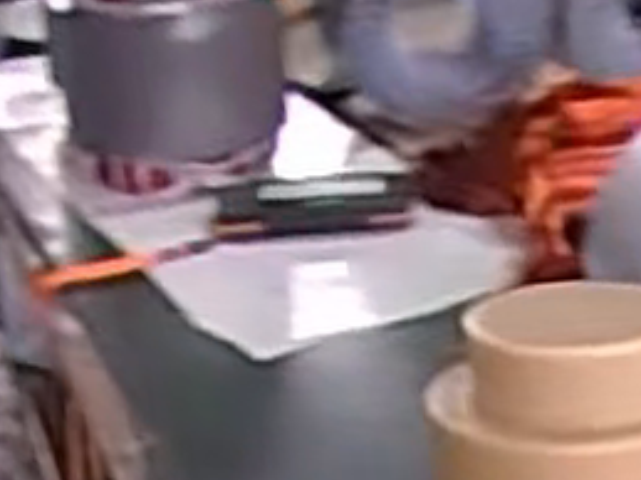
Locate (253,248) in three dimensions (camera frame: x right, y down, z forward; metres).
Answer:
(-0.044, 0.006, 1.260)

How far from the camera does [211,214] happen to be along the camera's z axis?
131.2cm

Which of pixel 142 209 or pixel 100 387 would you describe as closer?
pixel 100 387

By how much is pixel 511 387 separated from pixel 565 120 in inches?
21.14

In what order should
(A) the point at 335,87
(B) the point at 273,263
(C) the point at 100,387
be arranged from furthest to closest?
(A) the point at 335,87 > (B) the point at 273,263 > (C) the point at 100,387

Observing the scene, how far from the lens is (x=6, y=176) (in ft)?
4.667

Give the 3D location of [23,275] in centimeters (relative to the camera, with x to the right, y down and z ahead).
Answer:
(-20.0, 2.4, 127.8)

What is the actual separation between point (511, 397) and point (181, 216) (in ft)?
2.066

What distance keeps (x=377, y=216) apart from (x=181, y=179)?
0.163 meters

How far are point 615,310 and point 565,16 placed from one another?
2.880ft

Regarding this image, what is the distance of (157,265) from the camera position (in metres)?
1.226

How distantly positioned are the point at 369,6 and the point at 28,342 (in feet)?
1.285

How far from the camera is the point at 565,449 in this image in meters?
0.719

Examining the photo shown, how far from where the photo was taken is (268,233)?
1286mm

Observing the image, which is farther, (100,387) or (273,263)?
(273,263)

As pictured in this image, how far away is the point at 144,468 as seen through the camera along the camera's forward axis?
3.153ft

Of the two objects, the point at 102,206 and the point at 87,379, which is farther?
the point at 102,206

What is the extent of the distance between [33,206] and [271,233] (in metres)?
0.202

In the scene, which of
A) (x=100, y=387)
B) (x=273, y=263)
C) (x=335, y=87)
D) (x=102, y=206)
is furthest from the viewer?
(x=335, y=87)

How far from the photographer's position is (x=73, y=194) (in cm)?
137.4

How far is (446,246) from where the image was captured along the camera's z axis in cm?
125.3

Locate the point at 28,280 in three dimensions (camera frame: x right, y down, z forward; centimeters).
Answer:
(-19.6, 2.7, 127.0)

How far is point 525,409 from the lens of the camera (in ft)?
2.369
